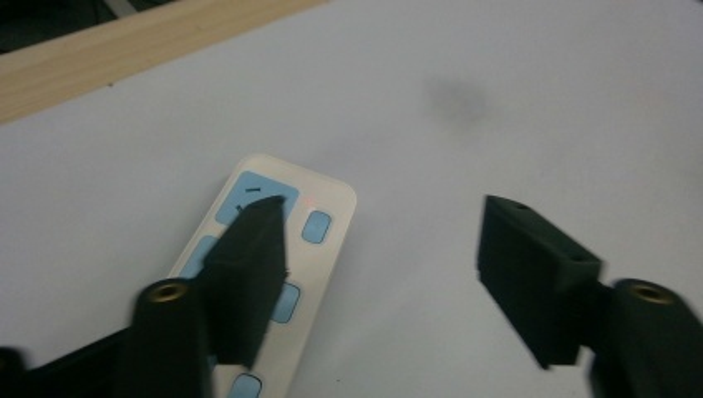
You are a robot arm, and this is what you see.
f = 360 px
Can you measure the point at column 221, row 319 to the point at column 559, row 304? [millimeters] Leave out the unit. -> 67
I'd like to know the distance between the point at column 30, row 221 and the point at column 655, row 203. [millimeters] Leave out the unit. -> 412
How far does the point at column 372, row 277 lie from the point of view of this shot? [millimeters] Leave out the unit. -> 211
